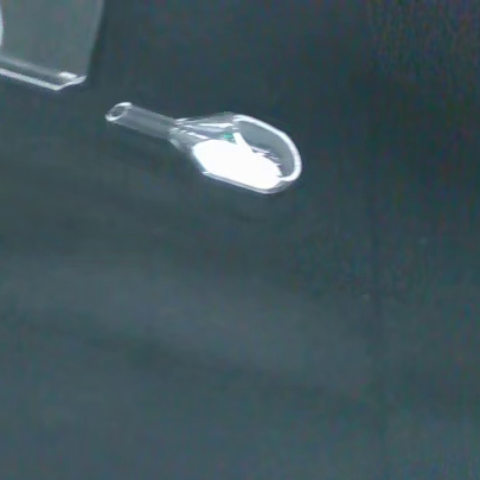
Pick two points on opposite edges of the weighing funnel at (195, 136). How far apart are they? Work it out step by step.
Real span ≈ 11.1 cm
Opposite edges: (110, 109), (301, 170)
Span in the image = √((301 - 110)² + (170 - 109)²) = 201 px
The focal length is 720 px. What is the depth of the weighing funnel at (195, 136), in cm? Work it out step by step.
Distance = focal length · real span / span in the image = 720 · 11.1 / 201 = 39.8 cm
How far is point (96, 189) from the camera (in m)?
0.371
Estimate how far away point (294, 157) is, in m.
0.406
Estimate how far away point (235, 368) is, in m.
0.340
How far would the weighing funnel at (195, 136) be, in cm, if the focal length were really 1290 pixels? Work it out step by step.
Distance = focal length · real span / span in the image = 1290 · 11.1 / 201 = 71.2 cm
